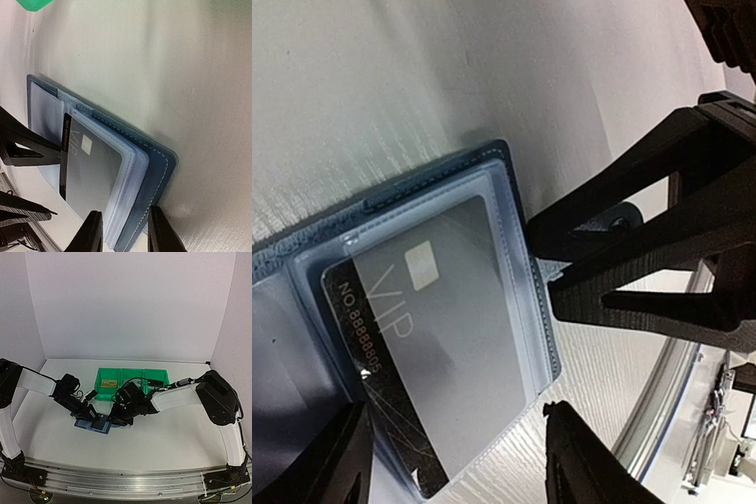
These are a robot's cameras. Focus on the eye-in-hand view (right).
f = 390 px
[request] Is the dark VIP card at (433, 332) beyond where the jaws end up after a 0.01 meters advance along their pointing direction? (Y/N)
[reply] Y.
